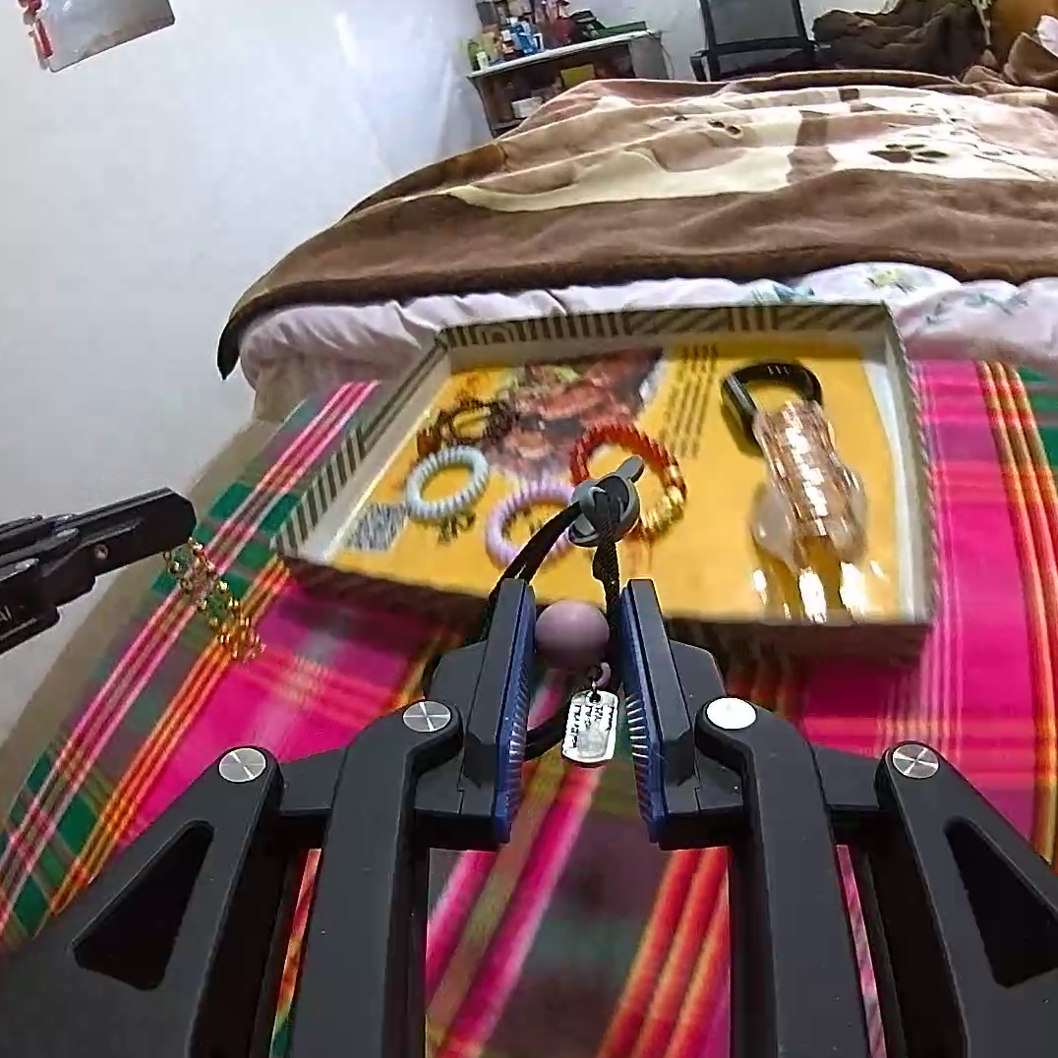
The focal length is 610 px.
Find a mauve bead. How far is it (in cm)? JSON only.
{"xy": [572, 628], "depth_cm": 11.8}
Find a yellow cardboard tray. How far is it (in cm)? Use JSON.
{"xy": [649, 367], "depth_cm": 40.1}
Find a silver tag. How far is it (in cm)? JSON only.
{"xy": [594, 713], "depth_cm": 11.1}
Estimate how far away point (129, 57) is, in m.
0.948
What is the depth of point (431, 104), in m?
2.034
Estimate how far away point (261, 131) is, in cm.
138.2
